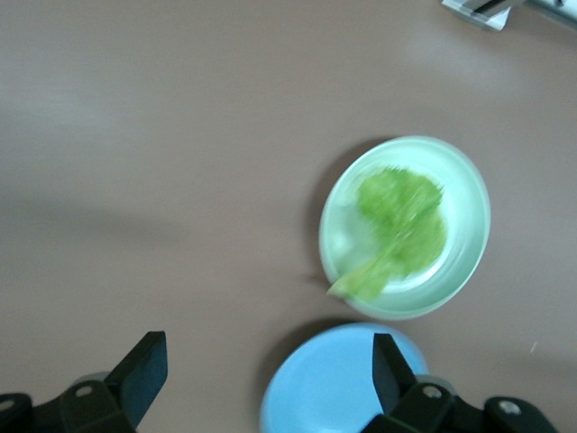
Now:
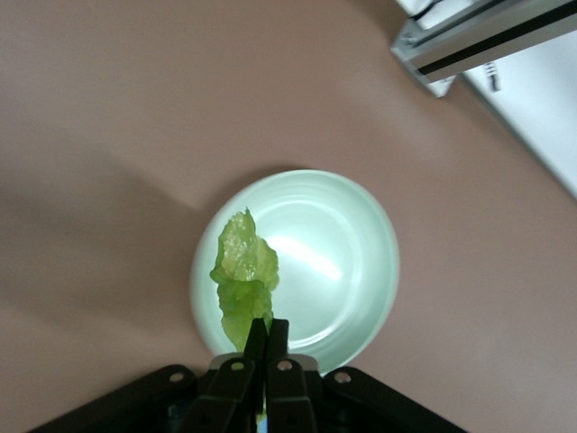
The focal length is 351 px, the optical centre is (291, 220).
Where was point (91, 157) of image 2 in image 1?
[225, 178]
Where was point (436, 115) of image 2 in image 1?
[501, 47]
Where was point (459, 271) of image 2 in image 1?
[551, 189]
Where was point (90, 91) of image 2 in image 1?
[212, 129]
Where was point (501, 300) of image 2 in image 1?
out of view
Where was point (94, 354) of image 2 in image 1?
[263, 319]
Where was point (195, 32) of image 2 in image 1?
[272, 54]
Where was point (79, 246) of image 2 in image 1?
[234, 245]
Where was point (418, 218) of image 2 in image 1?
[500, 151]
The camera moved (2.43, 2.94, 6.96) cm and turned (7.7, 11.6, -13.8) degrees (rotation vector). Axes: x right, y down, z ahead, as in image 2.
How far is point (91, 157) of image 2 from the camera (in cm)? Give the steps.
Match in image 1: (225, 178)
Lens distortion: small
Corrected for the turn = (225, 178) rotated by (-7.7, -11.6, 13.8) degrees = (156, 200)
Disparity in x = 156 - 91 = 65 px
Pixels from centre = 156 - 291 = -135 px
Depth = (focal length * move right - pixels from centre * move ahead) / disparity = (351 * 2.43 - (-135) * 6.96) / 65 = (852.93 - (-939.6)) / 65 = 1792.53 / 65 = 27.6 cm
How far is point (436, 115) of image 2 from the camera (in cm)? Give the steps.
Match in image 1: (501, 47)
Lens distortion: small
Corrected for the turn = (501, 47) rotated by (-7.7, -11.6, 13.8) degrees = (432, 154)
Disparity in y = 154 - 115 = 39 px
Pixels from centre = 154 - 220 = -66 px
Depth = (focal length * move down - pixels from centre * move ahead) / disparity = (351 * 2.94 - (-66) * 6.96) / 39 = (1031.94 - (-459.36)) / 39 = 1491.3 / 39 = 38.2 cm
